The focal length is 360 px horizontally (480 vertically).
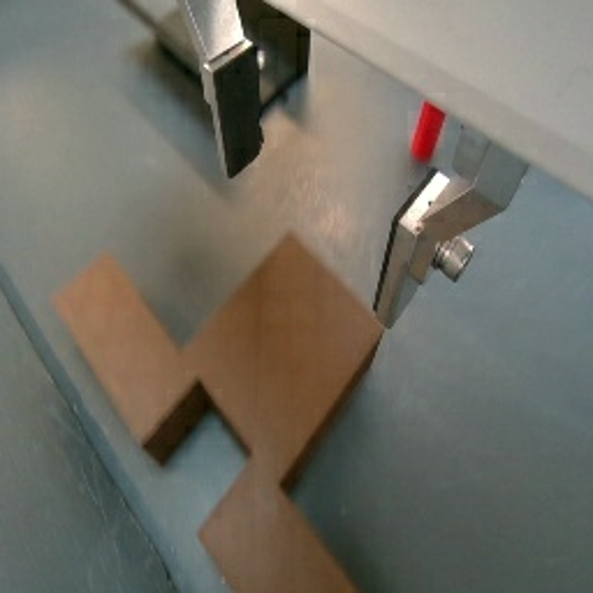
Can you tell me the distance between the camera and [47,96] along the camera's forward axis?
0.889ft

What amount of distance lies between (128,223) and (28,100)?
5.11 inches

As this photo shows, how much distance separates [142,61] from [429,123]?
8.80 inches

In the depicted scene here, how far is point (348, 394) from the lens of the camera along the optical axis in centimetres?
17.5

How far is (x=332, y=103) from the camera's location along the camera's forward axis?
0.880 ft

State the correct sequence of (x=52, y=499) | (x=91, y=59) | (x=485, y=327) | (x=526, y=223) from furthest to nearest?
(x=91, y=59), (x=526, y=223), (x=485, y=327), (x=52, y=499)

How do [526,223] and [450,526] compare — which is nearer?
[450,526]

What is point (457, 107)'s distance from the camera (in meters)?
0.07

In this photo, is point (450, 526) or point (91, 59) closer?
point (450, 526)

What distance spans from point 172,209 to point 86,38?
0.17 m

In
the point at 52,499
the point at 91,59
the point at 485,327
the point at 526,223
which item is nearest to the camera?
the point at 52,499

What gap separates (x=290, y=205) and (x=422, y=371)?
109mm

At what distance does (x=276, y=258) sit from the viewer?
17.7 centimetres

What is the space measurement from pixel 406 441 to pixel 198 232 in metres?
0.15

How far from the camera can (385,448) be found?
17.1cm

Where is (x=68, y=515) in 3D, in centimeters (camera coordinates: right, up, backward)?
(-8.7, -6.5, -14.0)

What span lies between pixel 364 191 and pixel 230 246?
0.09 m

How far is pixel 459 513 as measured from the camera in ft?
0.52

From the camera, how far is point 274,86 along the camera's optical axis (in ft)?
0.87

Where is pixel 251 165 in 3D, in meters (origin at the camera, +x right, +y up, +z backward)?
(-0.026, 0.066, -0.243)

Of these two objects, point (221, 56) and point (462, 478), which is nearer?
point (221, 56)

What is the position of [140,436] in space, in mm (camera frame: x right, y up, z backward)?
(-60, -42, -143)

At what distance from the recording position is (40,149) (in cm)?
24.9
